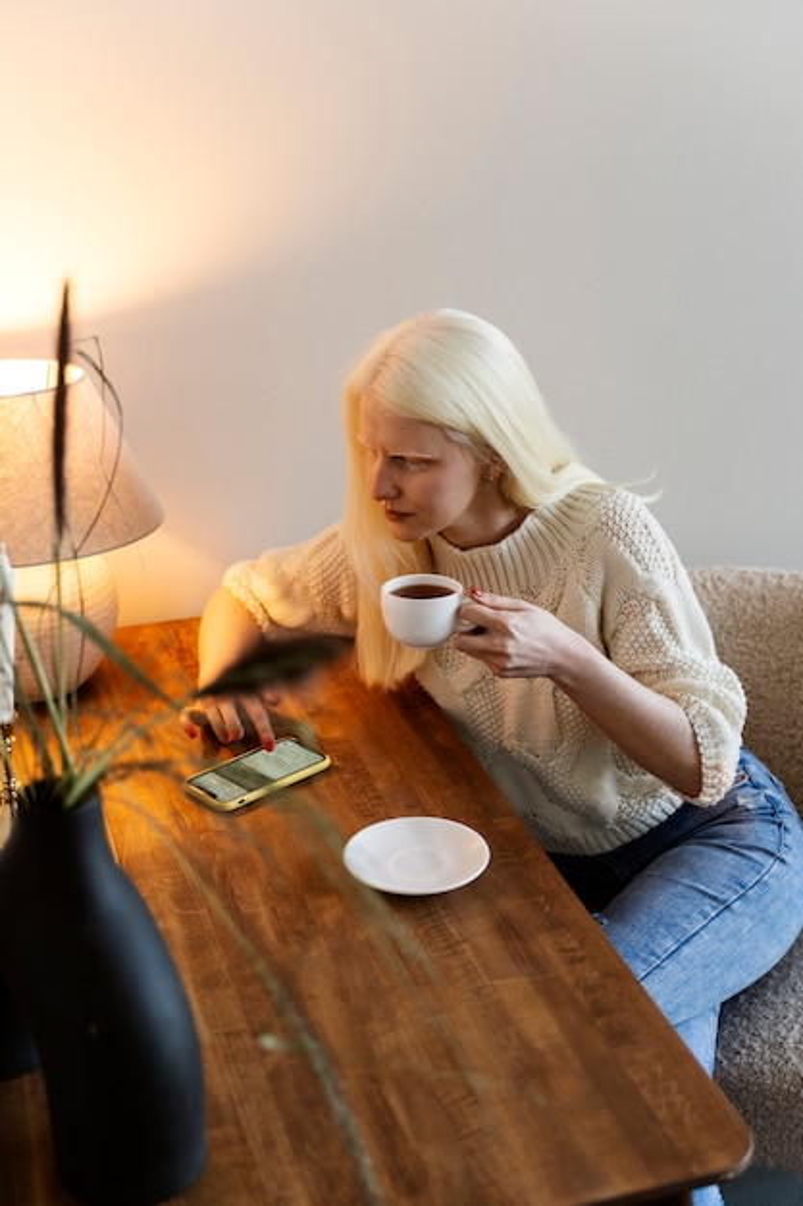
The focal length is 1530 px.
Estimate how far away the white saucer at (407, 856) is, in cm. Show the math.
Edge pixels: (342, 856), (490, 856)
Physical span parallel to the image plane ≈ 15.0 cm
Apparent span = 490 - 342 = 148 px
Distance from the camera = focal length × physical span / apparent span = 1530 × 15.0 / 148 = 155.1 cm
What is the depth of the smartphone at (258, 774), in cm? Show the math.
Edge pixels: (197, 801), (316, 750)
Physical span parallel to the image plane ≈ 14.7 cm
Apparent span = √((316 - 197)² + (801 - 750)²) = 129 px
Distance from the camera = focal length × physical span / apparent span = 1530 × 14.7 / 129 = 174.3 cm
